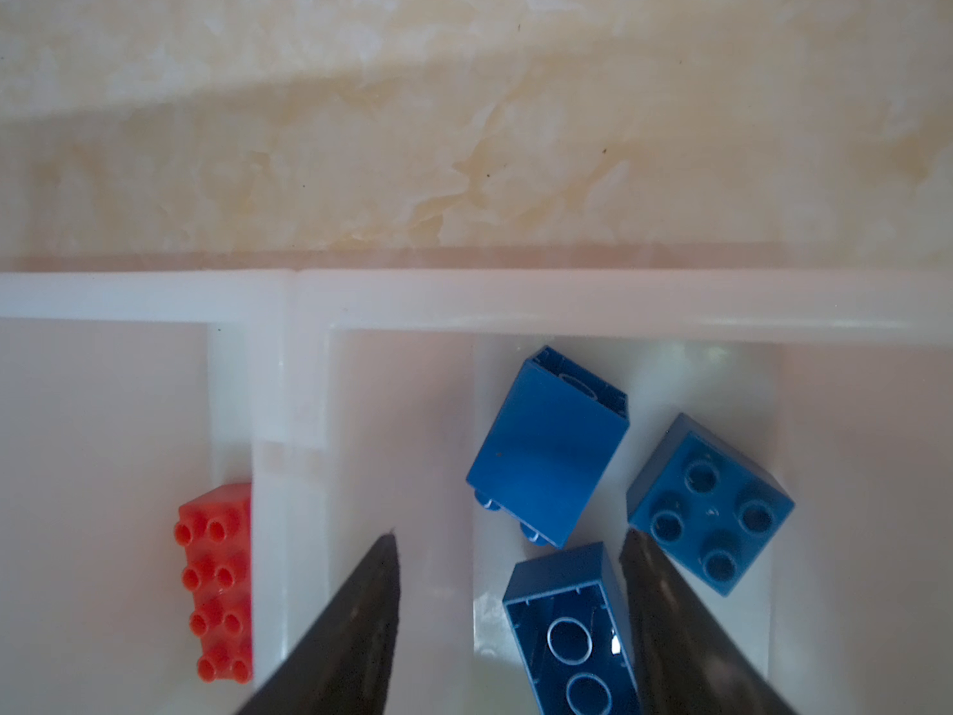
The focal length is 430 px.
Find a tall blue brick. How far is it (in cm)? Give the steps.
Position in the image: (549, 451)
Endpoints: (511, 514), (589, 371)
Size in pixels = √((589 − 511)² + (514 − 371)²) = 163 px
Physical size ≈ 4.9 cm
Depth = focal length × physical size / size in pixels = 430 × 4.9 / 163 = 12.9 cm
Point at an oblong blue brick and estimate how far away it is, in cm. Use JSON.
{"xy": [567, 638], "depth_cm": 13.2}
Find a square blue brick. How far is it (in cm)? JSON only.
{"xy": [710, 504], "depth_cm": 12.1}
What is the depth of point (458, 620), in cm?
15.0
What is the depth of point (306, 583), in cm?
8.6
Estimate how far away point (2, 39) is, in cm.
21.6
